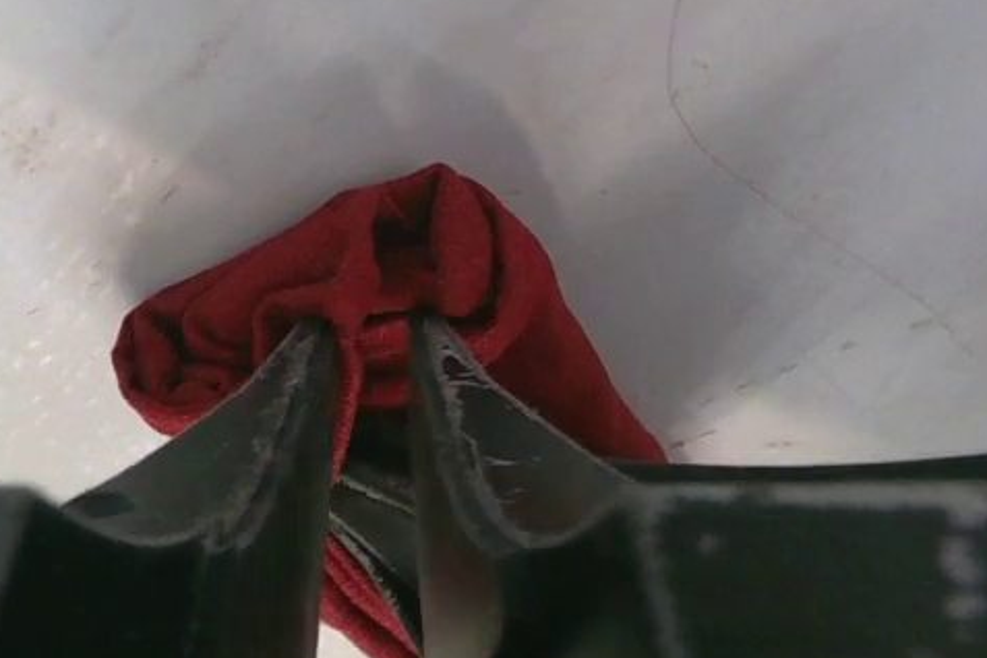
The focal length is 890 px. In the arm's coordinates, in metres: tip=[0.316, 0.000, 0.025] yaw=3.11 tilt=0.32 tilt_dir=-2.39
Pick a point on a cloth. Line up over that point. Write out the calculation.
Cloth: at (412, 243)
Spot straight below the gripper: (361, 327)
Offset right in the image: about 0.011 m
Offset up in the image: about 0.011 m
Image right, in the arm's axes = (cos(yaw), sin(yaw)) = (cos(3.11), sin(3.11)) = (-1.000, 0.032)
Image up, in the arm's axes = (-sin(yaw), cos(yaw)) = (-0.032, -1.000)
Move = offset right * image right + offset up * image up = 0.011 * (-1.000, 0.032) + 0.011 * (-0.032, -1.000) = (-0.011, -0.011) m
Target = tip + move = (0.316, 0.000) + (-0.011, -0.011) = (0.305, -0.011) m
Length of the move = sqrt((-0.011)^2 + (-0.011)^2) = 0.016 m
Lined up to begin with (within 0.02 m)? 0.016 < 0.02, so yes
